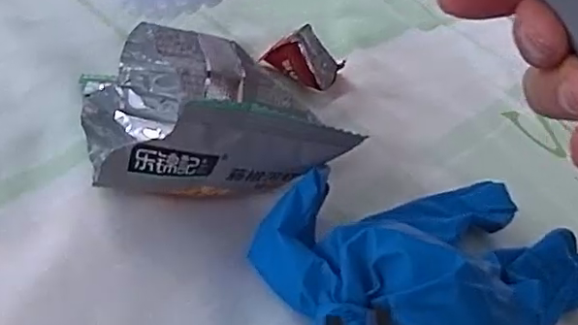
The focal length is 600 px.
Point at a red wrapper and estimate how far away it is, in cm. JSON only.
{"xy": [298, 56], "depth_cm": 23.7}
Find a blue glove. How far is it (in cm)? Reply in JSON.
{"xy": [475, 319], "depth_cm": 14.2}
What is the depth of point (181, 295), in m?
0.153
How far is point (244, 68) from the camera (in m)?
0.167
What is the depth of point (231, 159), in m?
0.169
